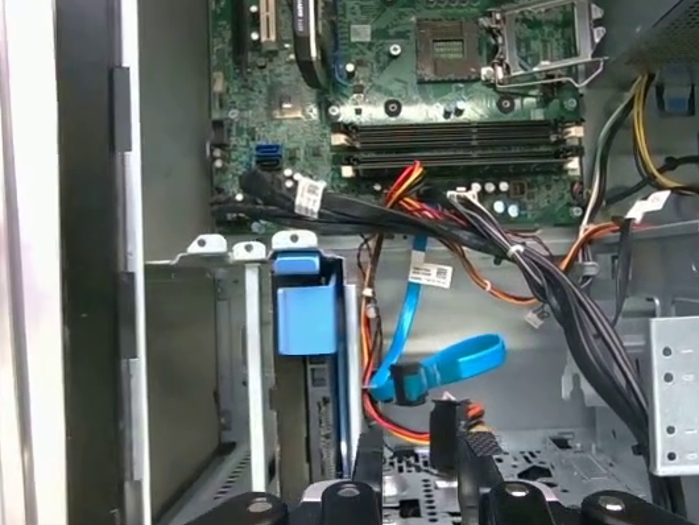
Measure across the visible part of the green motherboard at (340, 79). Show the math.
Real span ≈ 22.9 cm
Edges: (212, 79), (566, 79)
Span in pixels = 566 - 212 = 354 px
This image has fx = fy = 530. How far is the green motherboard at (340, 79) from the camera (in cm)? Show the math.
Distance from the camera = focal length * real span / span in pixels = 530 * 22.9 / 354 = 34.3 cm
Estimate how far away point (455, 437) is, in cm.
17.9
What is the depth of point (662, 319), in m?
0.200
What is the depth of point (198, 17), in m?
0.331
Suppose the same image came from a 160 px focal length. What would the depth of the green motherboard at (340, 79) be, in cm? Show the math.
Distance from the camera = focal length * real span / span in pixels = 160 * 22.9 / 354 = 10.4 cm
